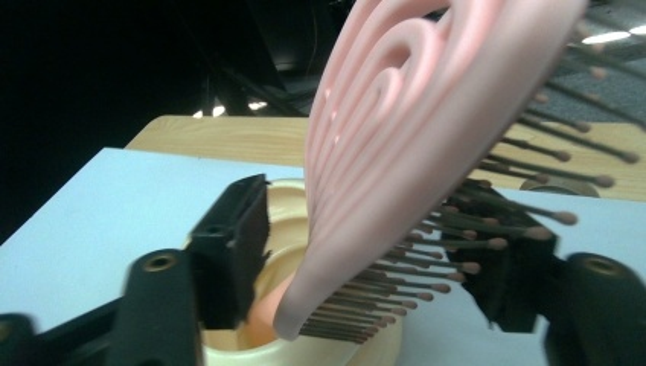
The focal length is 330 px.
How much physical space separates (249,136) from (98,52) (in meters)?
0.936

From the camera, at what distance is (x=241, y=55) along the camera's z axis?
138.6cm

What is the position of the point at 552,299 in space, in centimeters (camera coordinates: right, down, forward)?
(4.6, 2.4, 6.6)

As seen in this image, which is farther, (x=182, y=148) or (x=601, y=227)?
(x=182, y=148)

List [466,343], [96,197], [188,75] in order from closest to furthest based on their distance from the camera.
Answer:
1. [466,343]
2. [96,197]
3. [188,75]

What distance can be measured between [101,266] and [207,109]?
1.214 metres

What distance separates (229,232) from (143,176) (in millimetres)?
379

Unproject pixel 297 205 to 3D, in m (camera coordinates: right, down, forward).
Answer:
(-0.013, 0.012, 0.177)

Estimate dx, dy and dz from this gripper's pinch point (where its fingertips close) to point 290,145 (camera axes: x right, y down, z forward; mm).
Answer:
(-46, -49, 268)

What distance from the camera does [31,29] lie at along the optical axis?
2.904 feet

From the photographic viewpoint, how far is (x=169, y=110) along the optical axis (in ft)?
4.266

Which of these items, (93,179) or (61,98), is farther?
(61,98)

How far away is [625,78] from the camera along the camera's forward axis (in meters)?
1.052

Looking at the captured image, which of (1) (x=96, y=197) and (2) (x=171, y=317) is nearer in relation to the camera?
(2) (x=171, y=317)

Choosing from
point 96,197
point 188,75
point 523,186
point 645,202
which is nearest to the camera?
point 645,202

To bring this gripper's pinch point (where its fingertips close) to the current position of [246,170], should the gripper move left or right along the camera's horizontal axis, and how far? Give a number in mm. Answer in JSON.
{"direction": "left", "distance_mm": 88}

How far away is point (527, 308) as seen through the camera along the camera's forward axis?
2.96 inches

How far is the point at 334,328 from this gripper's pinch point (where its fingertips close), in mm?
44

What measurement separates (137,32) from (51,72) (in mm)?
310

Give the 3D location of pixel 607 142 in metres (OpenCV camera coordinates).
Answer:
(0.229, -0.032, 0.264)

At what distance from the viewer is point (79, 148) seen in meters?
1.037

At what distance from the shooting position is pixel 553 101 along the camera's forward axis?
42.48 inches

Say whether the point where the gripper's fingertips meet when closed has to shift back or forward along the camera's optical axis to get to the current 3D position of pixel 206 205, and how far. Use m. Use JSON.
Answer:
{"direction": "forward", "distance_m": 0.216}

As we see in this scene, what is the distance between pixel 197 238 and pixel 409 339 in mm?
165

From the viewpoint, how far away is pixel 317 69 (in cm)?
143.4

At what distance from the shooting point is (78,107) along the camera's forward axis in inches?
39.82

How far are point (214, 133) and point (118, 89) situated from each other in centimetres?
88.5
